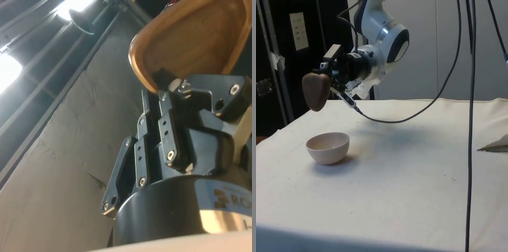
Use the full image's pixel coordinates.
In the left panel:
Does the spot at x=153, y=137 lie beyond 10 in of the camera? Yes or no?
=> No
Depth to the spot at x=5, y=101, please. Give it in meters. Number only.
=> 2.102
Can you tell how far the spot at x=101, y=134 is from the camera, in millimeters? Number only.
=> 2488
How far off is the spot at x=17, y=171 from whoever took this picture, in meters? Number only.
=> 1.833
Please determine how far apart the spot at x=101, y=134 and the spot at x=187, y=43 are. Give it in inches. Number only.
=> 90.1
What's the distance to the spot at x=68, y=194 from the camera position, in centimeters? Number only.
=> 197.8
